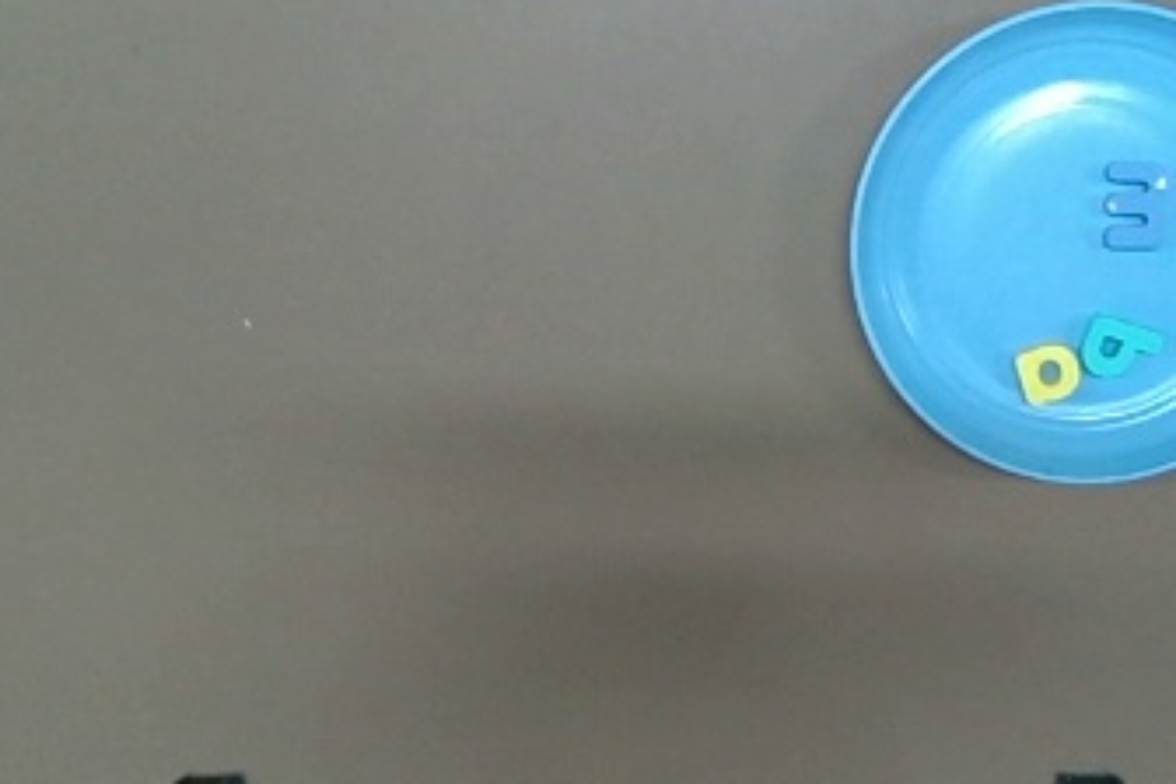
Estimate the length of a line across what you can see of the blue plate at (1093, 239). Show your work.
Physical size: about 19.7 cm
Opposite edges: (1095, 1), (1095, 481)
Size in the image = 481 - 1 = 480 px
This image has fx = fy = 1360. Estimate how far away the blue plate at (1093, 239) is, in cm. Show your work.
Depth = focal length * physical size / size in the image = 1360 * 19.7 / 480 = 55.8 cm
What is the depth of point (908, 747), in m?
0.604
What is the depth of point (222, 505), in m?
0.600
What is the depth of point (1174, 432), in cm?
56.7
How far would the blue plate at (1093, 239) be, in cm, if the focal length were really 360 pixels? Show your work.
Depth = focal length * physical size / size in the image = 360 * 19.7 / 480 = 14.8 cm
